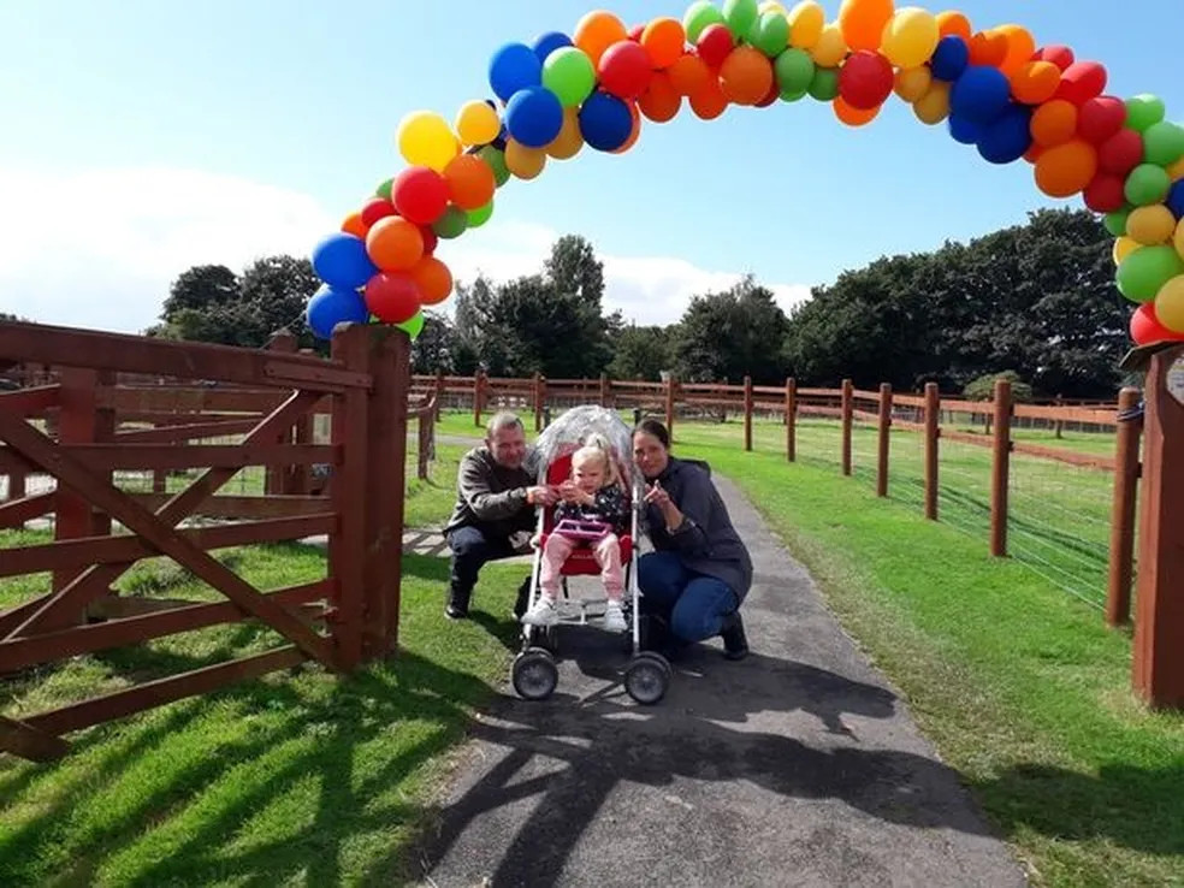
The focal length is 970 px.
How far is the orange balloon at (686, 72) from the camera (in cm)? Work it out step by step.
Opposite edges: (674, 88), (703, 61)
Physical size ≈ 22.2 cm
Apparent size = √((703 − 674)² + (88 − 61)²) = 40 px
Distance from the camera = focal length × physical size / apparent size = 970 × 22.2 / 40 = 538.4 cm
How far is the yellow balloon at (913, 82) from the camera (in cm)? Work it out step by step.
Opposite edges: (913, 67), (913, 104)
Physical size ≈ 19.6 cm
Apparent size = 104 − 67 = 37 px
Distance from the camera = focal length × physical size / apparent size = 970 × 19.6 / 37 = 513.8 cm
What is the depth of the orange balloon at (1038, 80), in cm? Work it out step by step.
Opposite edges: (1010, 82), (1060, 82)
Physical size ≈ 25.6 cm
Apparent size = 1060 − 1010 = 50 px
Distance from the camera = focal length × physical size / apparent size = 970 × 25.6 / 50 = 496.6 cm
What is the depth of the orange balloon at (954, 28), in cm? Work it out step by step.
Opposite edges: (937, 26), (971, 26)
Physical size ≈ 18.0 cm
Apparent size = 971 − 937 = 34 px
Distance from the camera = focal length × physical size / apparent size = 970 × 18.0 / 34 = 513.5 cm
